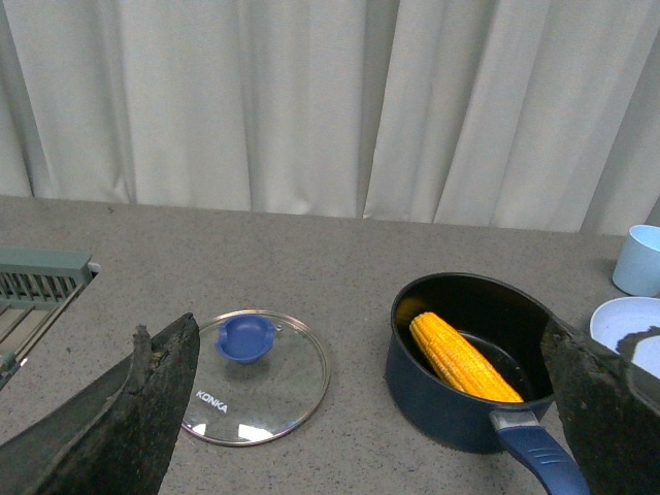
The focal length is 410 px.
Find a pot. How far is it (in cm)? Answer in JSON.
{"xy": [502, 322], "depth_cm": 45.1}
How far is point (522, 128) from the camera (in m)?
0.638
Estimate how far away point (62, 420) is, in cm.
6.5
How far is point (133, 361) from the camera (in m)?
0.078
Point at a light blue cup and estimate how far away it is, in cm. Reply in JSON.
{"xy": [635, 275], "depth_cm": 57.3}
